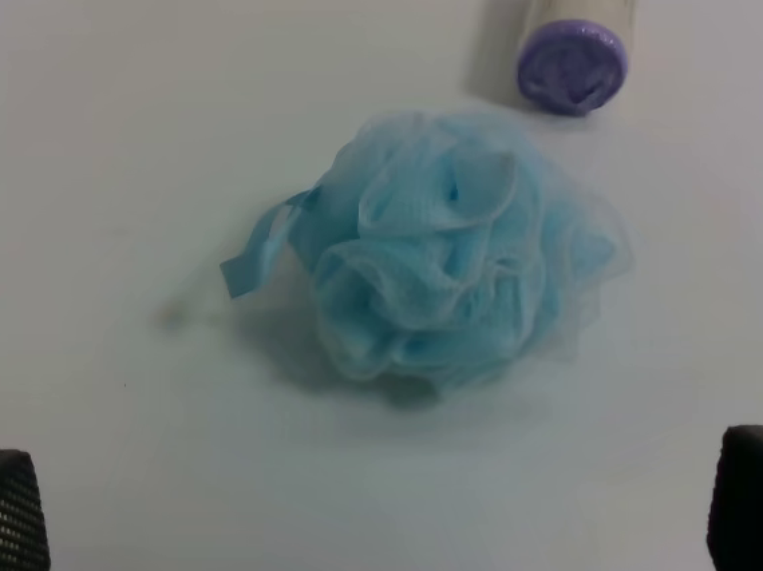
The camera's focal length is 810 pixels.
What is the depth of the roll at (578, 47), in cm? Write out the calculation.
Real size ≈ 5.9 cm
Edge pixels: (521, 41), (629, 53)
Size in pixels = √((629 − 521)² + (53 − 41)²) = 109 px
Distance from the camera = focal length × real size ÷ size in pixels = 810 × 5.9 ÷ 109 = 43.8 cm
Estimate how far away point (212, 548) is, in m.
0.35
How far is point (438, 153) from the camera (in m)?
0.34
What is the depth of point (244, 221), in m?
0.45
